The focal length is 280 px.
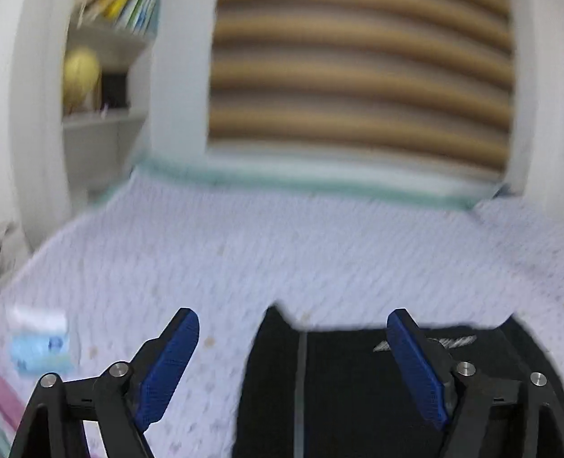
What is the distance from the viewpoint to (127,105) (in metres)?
1.17

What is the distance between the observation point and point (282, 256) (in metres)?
0.75

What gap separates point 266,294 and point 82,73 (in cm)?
95.5

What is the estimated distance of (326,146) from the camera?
1.15 meters

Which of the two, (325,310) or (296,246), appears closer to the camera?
(325,310)

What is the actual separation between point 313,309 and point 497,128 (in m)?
1.24

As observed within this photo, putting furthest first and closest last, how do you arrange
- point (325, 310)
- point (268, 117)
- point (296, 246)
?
point (268, 117), point (296, 246), point (325, 310)

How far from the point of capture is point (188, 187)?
1199 millimetres

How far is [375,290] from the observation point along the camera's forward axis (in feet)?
2.05

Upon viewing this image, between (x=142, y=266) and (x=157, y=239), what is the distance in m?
0.14

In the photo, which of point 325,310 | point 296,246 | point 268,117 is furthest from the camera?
point 268,117

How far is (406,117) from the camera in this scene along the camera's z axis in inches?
41.15

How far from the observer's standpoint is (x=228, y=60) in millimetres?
1060

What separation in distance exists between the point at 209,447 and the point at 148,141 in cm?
136.7

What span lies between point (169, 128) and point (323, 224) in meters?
0.90

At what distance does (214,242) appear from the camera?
801 mm

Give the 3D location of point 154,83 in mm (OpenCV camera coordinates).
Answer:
(-651, -732, 1150)

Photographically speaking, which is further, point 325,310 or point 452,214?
point 452,214

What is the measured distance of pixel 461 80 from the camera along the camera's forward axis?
3.051 feet

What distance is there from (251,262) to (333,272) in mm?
215

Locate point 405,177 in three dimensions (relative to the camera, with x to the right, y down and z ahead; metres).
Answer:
(0.553, -0.232, 1.149)

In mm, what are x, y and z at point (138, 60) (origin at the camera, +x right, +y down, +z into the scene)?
(-754, -871, 1098)

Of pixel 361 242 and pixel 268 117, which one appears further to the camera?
pixel 268 117
